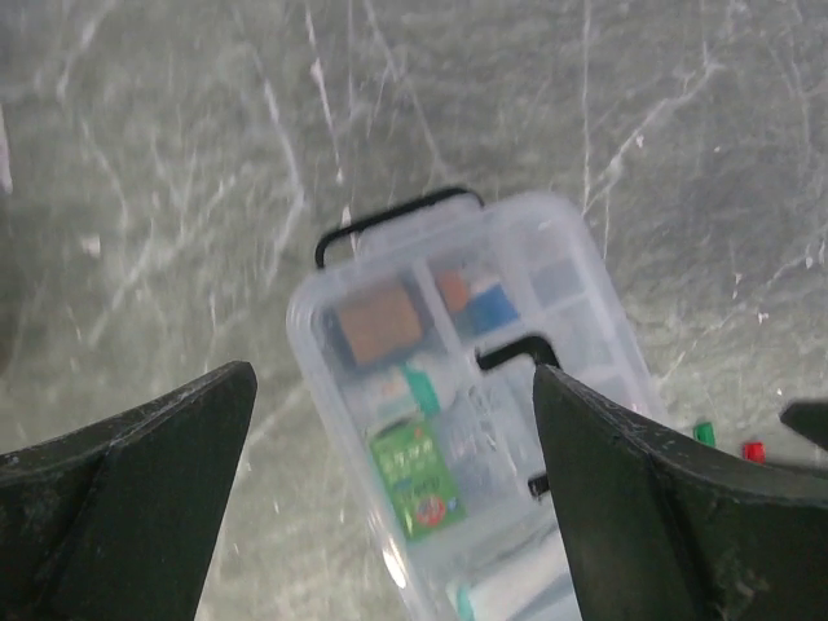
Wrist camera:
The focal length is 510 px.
If they were exactly equal in size, which would fill more of the frame: the green packet seen at (421, 488) or the black handle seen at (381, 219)? Answer: The green packet.
Would it be correct to say the black handle sits farther from the lens than the green packet seen at (421, 488)? Answer: Yes.
